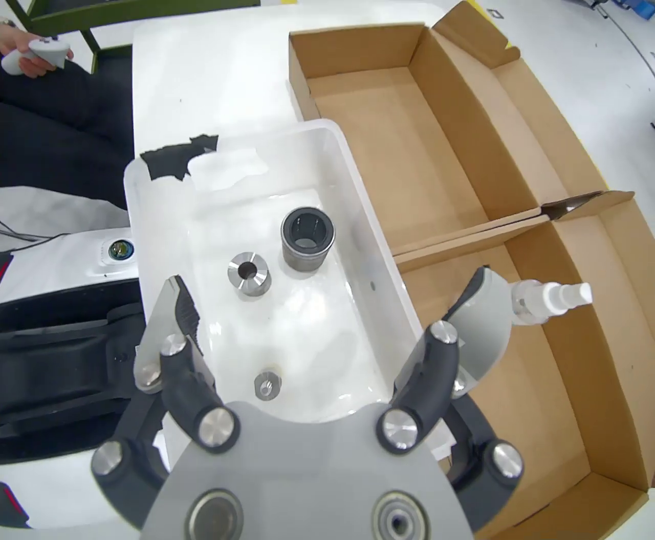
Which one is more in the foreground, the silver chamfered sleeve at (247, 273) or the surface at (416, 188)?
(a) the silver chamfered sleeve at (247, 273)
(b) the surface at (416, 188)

a

